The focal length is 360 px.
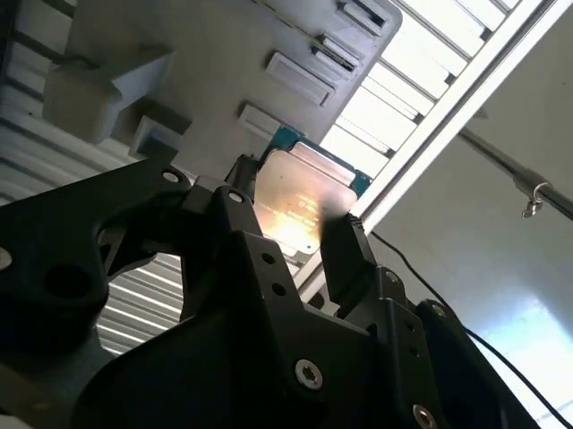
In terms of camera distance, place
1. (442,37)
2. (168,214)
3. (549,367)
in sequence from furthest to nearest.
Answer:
(549,367)
(442,37)
(168,214)

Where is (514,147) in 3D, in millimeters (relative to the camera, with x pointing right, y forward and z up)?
(813, 1248, 235)

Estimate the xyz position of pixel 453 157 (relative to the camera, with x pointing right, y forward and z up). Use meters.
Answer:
(0.601, 1.263, 0.202)

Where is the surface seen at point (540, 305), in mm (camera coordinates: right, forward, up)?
(1218, 1676, -438)

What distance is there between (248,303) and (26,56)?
328 mm

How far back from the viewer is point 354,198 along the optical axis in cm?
14.5

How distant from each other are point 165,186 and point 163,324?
40.7cm

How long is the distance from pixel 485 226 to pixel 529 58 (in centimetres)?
63.4

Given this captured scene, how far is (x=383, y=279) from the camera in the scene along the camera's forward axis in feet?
0.37

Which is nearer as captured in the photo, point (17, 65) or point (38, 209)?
point (38, 209)

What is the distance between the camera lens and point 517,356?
1.88 m

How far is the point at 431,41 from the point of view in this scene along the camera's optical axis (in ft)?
0.94

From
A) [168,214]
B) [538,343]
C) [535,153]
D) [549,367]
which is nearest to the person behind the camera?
[168,214]

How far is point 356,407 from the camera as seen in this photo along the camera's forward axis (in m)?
0.07

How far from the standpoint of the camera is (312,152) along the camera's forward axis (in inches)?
5.31

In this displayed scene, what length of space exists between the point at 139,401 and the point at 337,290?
0.09 metres

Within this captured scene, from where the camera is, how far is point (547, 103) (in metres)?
1.17

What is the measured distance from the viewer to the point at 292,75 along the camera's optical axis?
28.6cm

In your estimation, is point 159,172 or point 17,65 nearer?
point 159,172

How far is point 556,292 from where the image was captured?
163.5cm

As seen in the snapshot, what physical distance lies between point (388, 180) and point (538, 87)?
112.7 centimetres

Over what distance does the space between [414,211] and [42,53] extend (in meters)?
1.31
